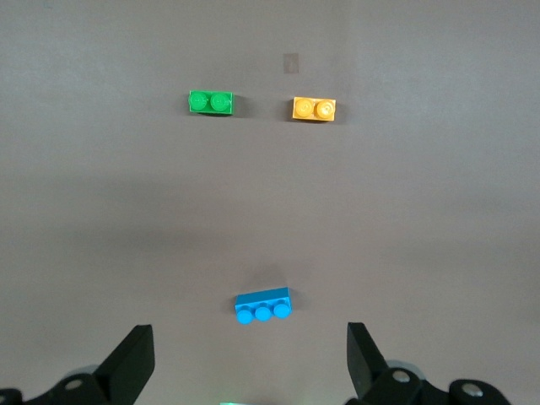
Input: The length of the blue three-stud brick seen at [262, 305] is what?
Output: The actual length of the blue three-stud brick seen at [262, 305] is close to 98 millimeters.
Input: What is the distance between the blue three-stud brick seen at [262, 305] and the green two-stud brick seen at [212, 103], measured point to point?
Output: The vector from the blue three-stud brick seen at [262, 305] to the green two-stud brick seen at [212, 103] has a length of 337 millimeters.
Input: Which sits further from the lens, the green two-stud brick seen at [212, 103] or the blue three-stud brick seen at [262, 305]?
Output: Checking the blue three-stud brick seen at [262, 305] against the green two-stud brick seen at [212, 103], the farther from the camera turns out to be the blue three-stud brick.
